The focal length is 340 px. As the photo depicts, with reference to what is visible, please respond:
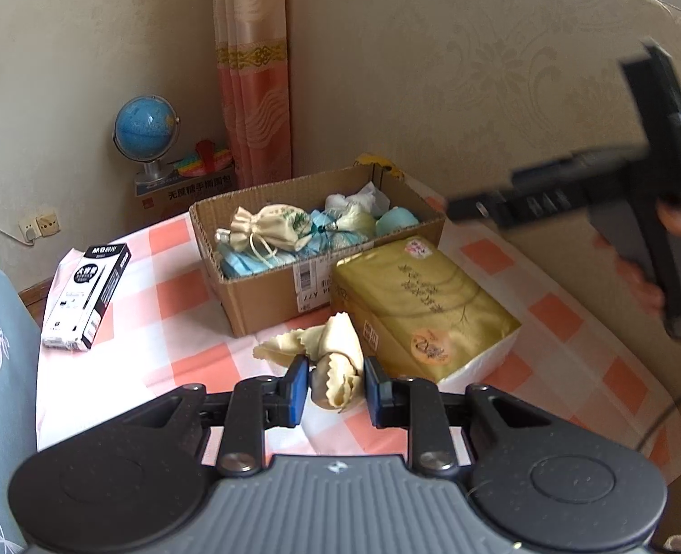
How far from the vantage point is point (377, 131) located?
1.893ft

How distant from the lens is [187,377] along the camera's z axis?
0.838 feet

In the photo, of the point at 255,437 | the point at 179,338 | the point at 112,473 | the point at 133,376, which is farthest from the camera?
the point at 179,338

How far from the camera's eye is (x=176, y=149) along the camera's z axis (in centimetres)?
106.2

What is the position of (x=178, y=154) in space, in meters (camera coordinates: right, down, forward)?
(-0.594, -0.453, 1.077)

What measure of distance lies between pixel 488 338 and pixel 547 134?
263 millimetres

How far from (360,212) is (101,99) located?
3.482ft

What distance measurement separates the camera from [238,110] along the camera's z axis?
2.508ft

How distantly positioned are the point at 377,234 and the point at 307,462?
1.034 ft

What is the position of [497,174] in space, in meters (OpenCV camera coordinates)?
(0.206, -0.135, 0.393)

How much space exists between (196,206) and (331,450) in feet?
0.881

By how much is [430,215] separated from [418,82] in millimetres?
257

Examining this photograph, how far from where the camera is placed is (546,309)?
0.317 meters

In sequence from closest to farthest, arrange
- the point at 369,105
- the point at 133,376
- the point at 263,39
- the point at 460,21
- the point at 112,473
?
the point at 112,473 → the point at 133,376 → the point at 460,21 → the point at 369,105 → the point at 263,39

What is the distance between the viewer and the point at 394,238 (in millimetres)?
299

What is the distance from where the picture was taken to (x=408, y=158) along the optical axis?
533 mm

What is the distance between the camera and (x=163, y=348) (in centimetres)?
27.6

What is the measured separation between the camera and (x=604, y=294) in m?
0.304

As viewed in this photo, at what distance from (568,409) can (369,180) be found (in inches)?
13.49

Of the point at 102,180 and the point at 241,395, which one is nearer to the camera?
the point at 241,395

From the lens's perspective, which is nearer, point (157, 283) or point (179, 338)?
point (179, 338)

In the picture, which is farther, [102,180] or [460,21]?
[102,180]

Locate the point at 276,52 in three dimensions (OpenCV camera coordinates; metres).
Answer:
(-0.159, -0.567, 0.701)
